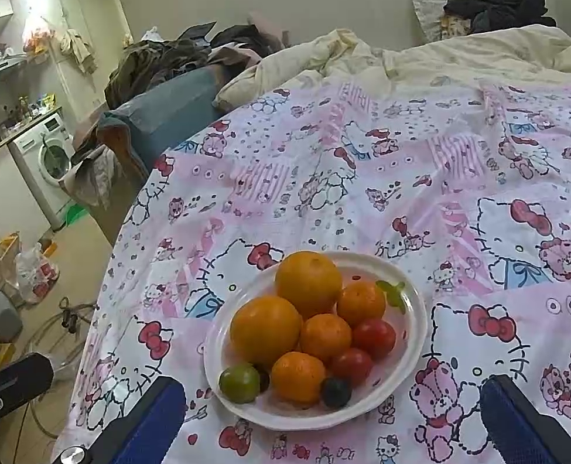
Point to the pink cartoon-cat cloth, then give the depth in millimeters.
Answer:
[552, 180], 365 millimeters

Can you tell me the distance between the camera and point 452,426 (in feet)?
0.66

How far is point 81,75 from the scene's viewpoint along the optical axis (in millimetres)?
2571

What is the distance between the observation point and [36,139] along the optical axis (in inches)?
86.67

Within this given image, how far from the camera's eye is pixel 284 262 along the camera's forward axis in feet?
1.11

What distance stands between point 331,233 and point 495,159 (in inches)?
10.04

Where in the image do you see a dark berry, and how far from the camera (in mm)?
(335, 392), 240 mm

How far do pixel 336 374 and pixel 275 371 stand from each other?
0.154ft

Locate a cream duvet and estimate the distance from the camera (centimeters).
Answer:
(464,51), 105.3 centimeters

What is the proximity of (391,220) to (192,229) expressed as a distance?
0.26 m

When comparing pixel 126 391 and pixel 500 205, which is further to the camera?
pixel 500 205

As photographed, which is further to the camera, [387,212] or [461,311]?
[387,212]

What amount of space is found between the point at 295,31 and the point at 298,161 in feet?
3.62

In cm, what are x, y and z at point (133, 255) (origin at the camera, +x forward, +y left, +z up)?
(52.1, 23.4, -3.1)

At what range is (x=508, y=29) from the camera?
0.97 meters

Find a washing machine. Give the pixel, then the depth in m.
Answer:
(51, 157), 2.337 m

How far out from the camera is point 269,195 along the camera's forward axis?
53.6cm

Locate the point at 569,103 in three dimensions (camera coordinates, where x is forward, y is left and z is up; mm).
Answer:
(542, -566, 292)

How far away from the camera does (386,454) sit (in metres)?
0.20

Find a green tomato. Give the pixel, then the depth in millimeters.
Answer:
(240, 382), 258 millimeters

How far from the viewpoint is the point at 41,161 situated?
222.6 cm

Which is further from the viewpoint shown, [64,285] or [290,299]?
[64,285]
